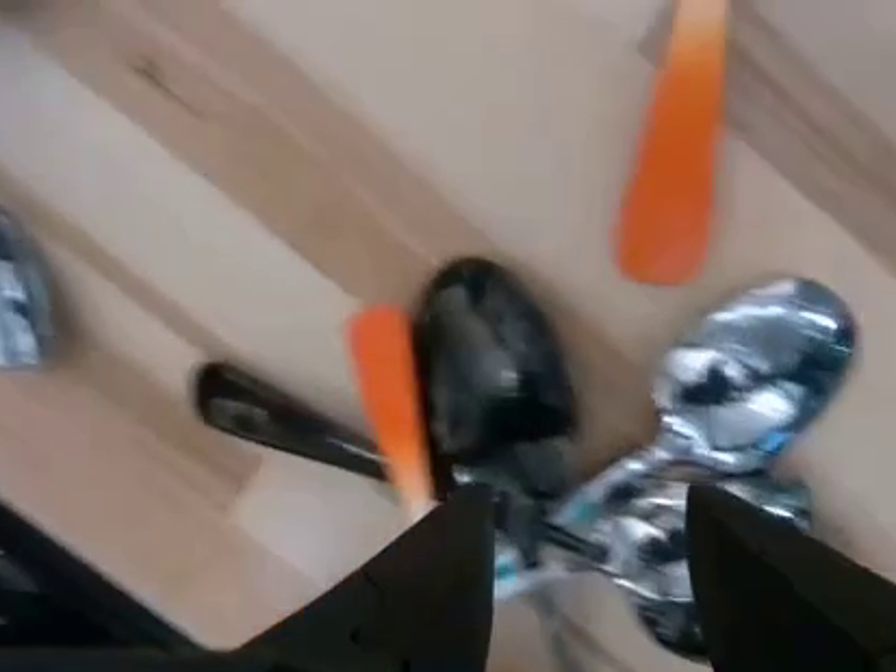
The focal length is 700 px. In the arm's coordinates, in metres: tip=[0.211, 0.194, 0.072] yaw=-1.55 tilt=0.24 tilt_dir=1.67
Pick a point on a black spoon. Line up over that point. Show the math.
Black spoon: at (497, 391)
Going straight down, the gripper lands at: (637, 361)
Offset right in the image ≈ -0.032 m
Offset up in the image ≈ -0.005 m
Image right, in the arm's axes = (cos(yaw), sin(yaw)) = (cos(-1.55), sin(-1.55)) = (0.021, -1.000)
Image up, in the arm's axes = (-sin(yaw), cos(yaw)) = (1.000, 0.021)
Move = offset right × image right + offset up × image up = -0.032 × (0.021, -1.000) + (-0.005) × (1.000, 0.021) = (-0.006, 0.032) m
Goal = tip + move = (0.211, 0.194) + (-0.006, 0.032) = (0.205, 0.226) m
Distance to move = √((-0.006)² + 0.032²) = 0.033 m
Already lined up (within 0.02 m)? 0.033 ≥ 0.02, so no
